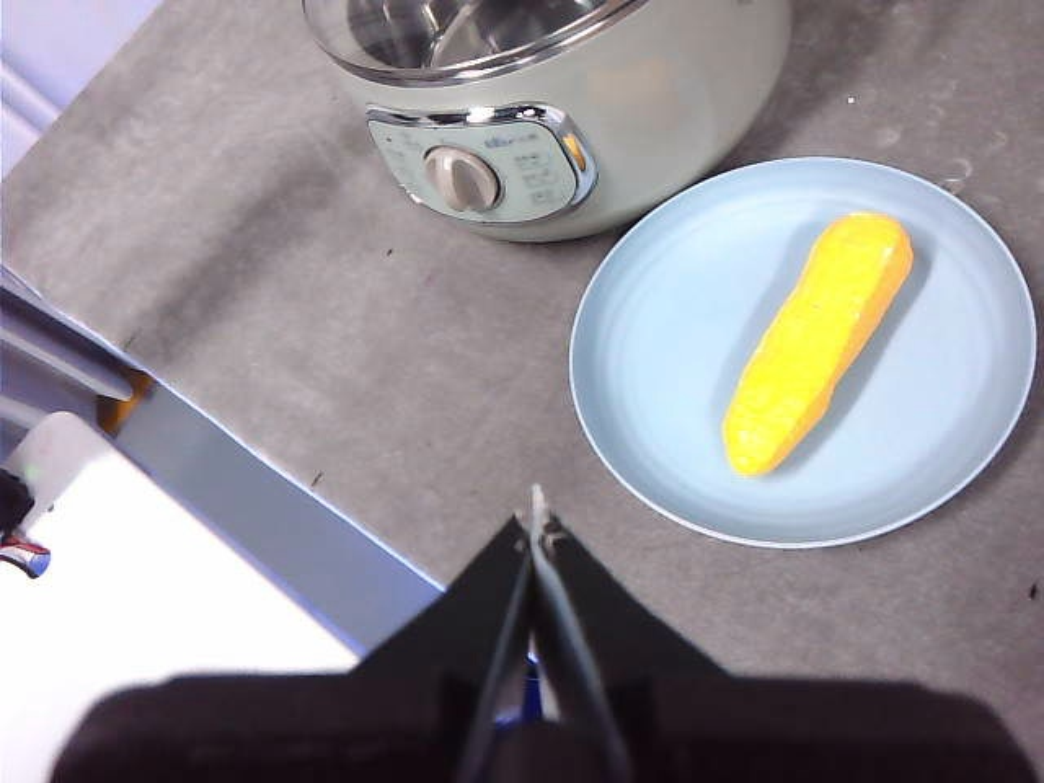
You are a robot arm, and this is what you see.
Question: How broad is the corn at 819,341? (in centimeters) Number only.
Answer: 3.7

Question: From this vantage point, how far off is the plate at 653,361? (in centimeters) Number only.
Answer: 37.4

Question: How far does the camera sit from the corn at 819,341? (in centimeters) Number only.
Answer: 31.3

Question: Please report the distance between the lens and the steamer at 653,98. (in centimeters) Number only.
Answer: 33.9

